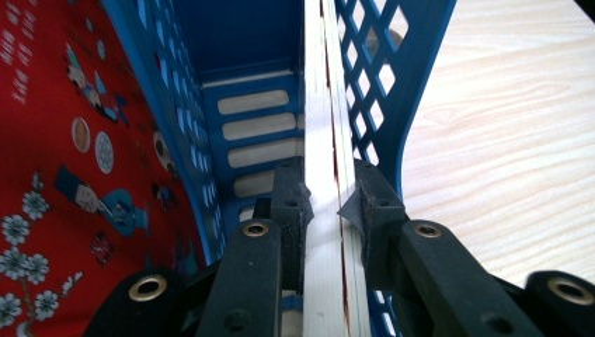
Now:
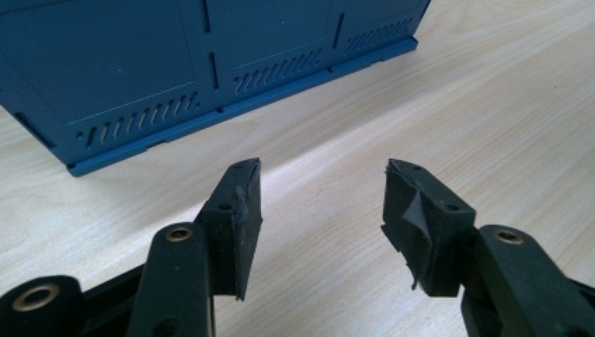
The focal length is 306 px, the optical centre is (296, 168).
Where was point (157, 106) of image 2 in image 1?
out of view
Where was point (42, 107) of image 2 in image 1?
out of view
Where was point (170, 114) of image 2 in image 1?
out of view
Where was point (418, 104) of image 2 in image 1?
out of view
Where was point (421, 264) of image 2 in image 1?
on the gripper
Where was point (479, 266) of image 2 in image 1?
on the gripper
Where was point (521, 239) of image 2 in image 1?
on the gripper
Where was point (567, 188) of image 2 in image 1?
out of view
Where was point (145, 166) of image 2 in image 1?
out of view
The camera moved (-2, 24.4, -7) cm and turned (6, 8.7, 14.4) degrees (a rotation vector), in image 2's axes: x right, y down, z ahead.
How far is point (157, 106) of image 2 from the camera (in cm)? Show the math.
Same point in image 1: out of view, so can't triangulate
Estimated depth ≈ 15.9 cm
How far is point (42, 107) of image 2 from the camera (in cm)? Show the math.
Same point in image 1: out of view, so can't triangulate
Estimated depth ≈ 12.5 cm
